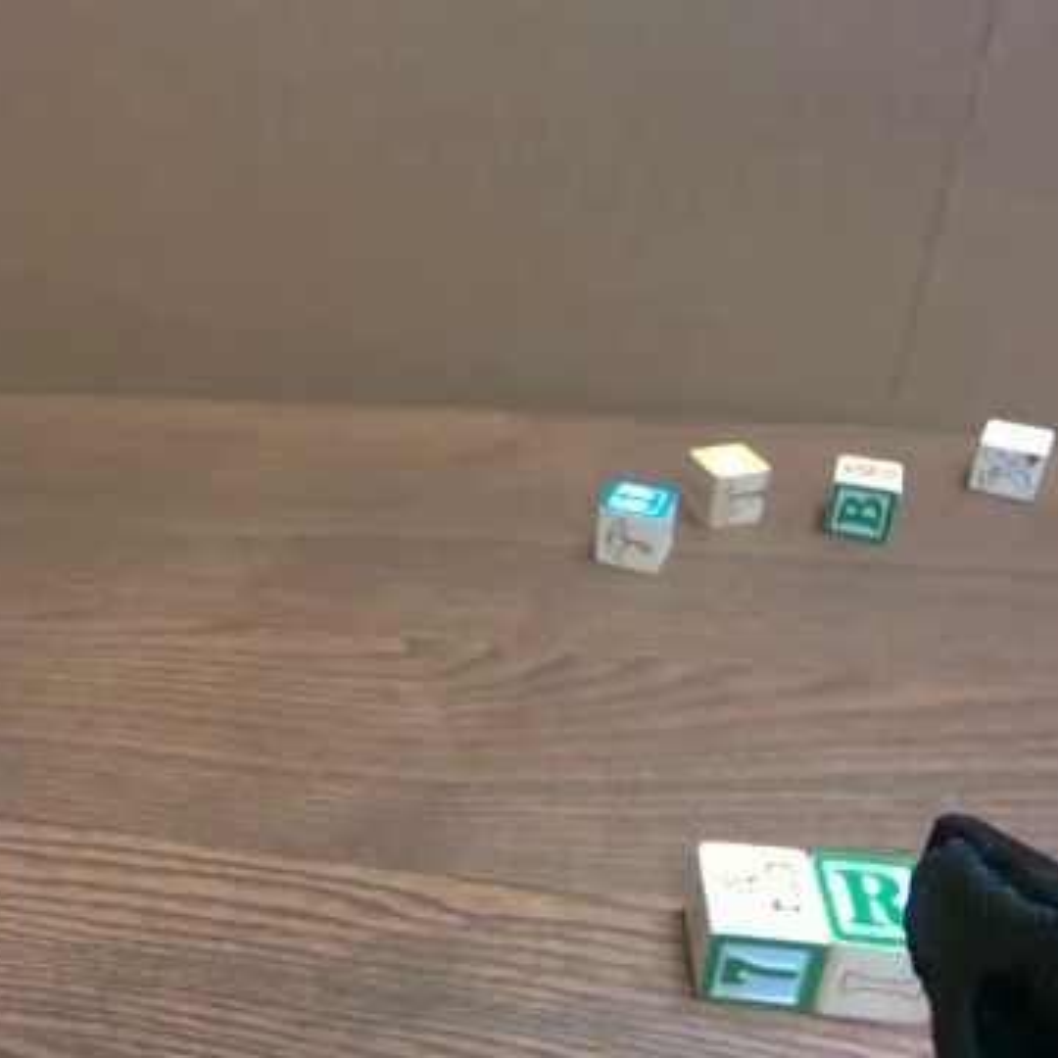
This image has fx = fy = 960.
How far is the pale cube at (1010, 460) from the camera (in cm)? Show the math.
True size ≈ 3.7 cm
Opposite edges: (1000, 495), (1022, 425)
Apparent size = √((1022 - 1000)² + (495 - 425)²) = 73 px
Depth = focal length · true size / apparent size = 960 · 3.7 / 73 = 48.7 cm
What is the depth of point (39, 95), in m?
0.590
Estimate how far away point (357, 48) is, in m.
0.538
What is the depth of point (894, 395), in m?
0.571
